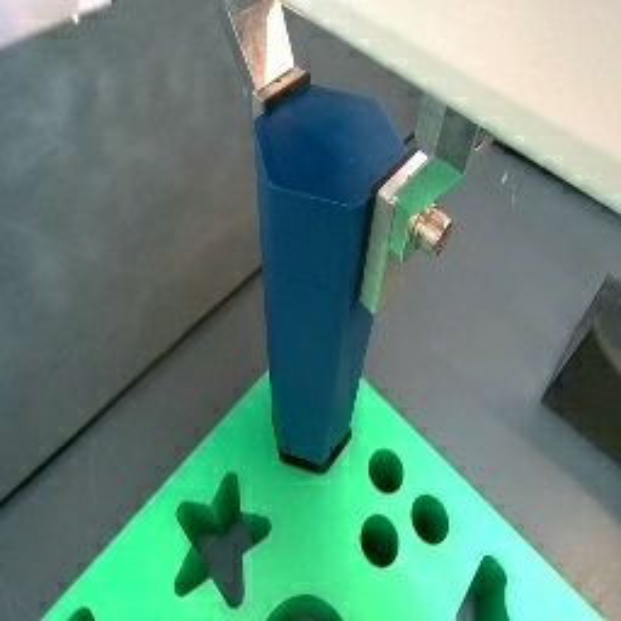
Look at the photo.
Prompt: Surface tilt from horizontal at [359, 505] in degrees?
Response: around 1 deg

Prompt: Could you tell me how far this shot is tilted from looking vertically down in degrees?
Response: around 40 deg

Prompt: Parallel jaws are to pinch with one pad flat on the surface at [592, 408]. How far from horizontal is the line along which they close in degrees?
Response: around 1 deg

